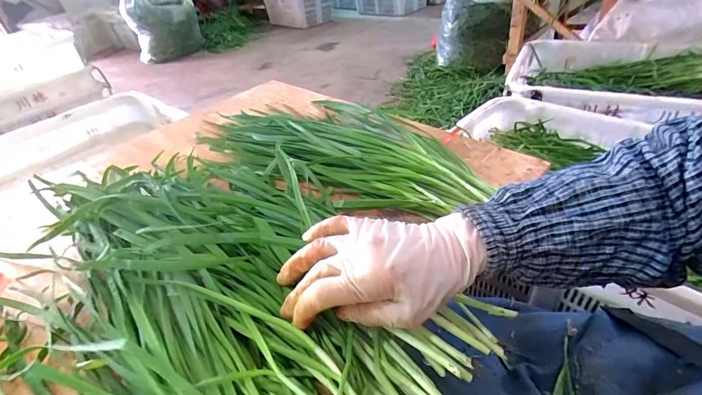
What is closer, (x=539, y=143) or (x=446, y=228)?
(x=446, y=228)

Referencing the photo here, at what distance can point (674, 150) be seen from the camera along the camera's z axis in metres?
0.25

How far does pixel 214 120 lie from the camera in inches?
26.35

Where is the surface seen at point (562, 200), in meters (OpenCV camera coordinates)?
(0.151, 0.002, 0.253)

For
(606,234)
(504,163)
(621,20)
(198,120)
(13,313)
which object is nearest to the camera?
(606,234)

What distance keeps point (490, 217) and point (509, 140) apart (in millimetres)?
757

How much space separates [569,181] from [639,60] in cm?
132.2

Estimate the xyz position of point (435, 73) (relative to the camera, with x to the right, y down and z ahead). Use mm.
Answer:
(491, -721, 2072)

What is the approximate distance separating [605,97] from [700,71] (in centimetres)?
45.7

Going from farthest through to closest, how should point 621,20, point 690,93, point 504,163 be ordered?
1. point 621,20
2. point 690,93
3. point 504,163

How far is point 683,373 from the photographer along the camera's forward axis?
1.020ft

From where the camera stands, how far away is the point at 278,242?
31.2 centimetres

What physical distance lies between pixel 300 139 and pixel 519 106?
2.356 feet

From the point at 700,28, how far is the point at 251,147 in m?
1.45

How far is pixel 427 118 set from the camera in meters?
1.63

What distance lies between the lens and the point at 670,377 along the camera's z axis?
0.31 metres

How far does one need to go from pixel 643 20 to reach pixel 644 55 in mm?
116

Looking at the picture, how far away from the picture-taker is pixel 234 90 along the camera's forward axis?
238.1 cm

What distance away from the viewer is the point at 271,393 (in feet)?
0.79

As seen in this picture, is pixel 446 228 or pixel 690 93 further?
pixel 690 93

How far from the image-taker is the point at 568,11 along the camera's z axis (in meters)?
1.97

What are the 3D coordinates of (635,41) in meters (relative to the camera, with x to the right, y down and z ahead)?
(0.971, -0.532, 1.218)

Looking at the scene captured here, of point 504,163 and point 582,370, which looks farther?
point 504,163
